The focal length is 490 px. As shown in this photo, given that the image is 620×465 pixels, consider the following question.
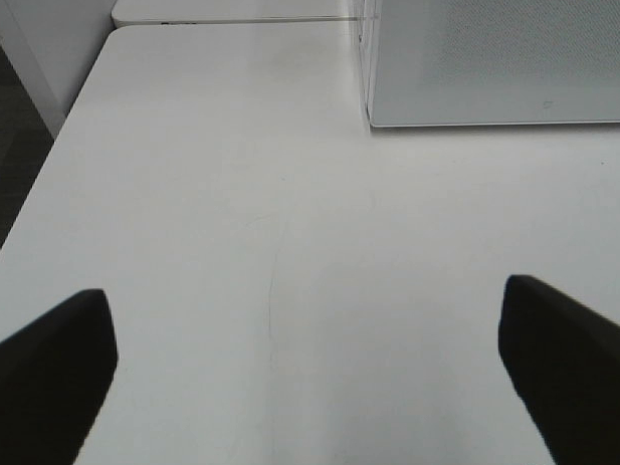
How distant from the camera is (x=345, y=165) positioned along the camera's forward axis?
1.679ft

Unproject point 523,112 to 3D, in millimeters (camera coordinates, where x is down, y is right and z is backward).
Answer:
(-124, 220, -511)

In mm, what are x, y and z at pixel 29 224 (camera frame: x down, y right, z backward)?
(-8, -268, -478)

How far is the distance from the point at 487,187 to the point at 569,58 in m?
0.139

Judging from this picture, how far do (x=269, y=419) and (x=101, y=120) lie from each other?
40.1 centimetres

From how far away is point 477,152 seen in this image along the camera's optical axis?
0.516m

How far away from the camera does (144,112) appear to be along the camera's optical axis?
0.578 meters

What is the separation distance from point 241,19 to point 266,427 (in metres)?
0.566

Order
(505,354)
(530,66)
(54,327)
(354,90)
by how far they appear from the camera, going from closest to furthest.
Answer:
(54,327) → (505,354) → (530,66) → (354,90)

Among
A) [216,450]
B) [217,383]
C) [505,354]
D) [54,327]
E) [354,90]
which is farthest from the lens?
[354,90]

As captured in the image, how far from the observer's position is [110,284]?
0.432m

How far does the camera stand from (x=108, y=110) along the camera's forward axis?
58.3 cm

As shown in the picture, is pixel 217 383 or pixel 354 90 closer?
pixel 217 383

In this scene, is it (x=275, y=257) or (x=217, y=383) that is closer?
(x=217, y=383)

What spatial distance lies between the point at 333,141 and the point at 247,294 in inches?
8.12

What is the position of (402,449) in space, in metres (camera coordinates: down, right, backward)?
(0.145, 0.062, -0.342)

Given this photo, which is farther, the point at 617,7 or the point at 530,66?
the point at 530,66

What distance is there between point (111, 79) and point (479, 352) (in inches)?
20.92

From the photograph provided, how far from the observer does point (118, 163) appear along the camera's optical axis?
0.527m

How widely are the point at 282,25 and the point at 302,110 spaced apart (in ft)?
0.642

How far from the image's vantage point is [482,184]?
1.599 feet

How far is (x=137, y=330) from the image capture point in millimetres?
403

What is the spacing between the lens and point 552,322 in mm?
101
